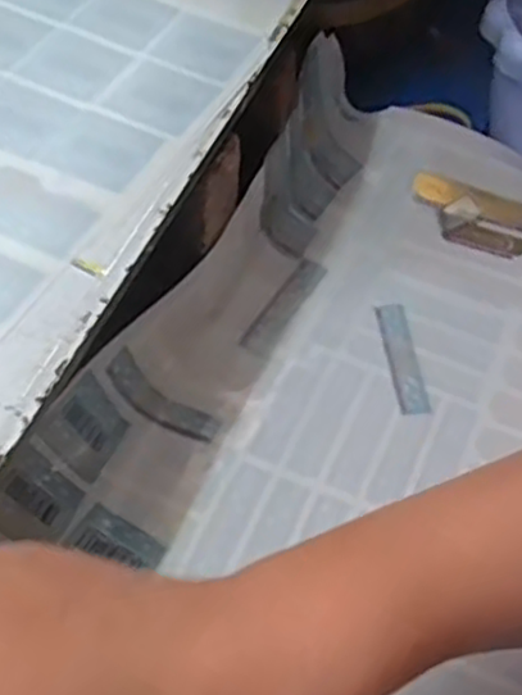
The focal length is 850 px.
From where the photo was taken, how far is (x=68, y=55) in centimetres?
48.1

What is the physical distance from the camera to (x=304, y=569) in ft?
0.916

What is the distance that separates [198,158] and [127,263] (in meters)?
0.074

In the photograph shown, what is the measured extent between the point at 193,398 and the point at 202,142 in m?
0.150

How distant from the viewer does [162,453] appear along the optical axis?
484 millimetres

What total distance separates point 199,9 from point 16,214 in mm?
175

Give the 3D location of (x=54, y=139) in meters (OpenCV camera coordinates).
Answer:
(-0.102, -0.103, 0.445)

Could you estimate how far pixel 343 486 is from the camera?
46.8cm

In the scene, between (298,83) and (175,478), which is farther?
(298,83)

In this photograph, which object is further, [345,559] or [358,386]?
[358,386]

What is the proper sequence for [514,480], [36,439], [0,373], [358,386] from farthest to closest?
[358,386]
[36,439]
[0,373]
[514,480]

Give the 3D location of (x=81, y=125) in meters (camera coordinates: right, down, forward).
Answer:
(-0.090, -0.111, 0.450)

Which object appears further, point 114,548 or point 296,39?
point 296,39

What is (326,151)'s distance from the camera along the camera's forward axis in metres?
0.613

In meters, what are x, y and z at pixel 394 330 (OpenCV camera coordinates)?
(0.086, -0.010, 0.541)

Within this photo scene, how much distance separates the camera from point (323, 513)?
0.461m

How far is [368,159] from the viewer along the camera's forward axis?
61.9cm

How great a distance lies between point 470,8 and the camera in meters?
0.695

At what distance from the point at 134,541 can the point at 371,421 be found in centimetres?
15.2

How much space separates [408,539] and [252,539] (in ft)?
0.559

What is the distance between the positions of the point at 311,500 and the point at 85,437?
4.99 inches

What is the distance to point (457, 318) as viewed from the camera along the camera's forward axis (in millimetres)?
545

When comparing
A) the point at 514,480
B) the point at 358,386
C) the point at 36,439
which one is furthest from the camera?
the point at 358,386
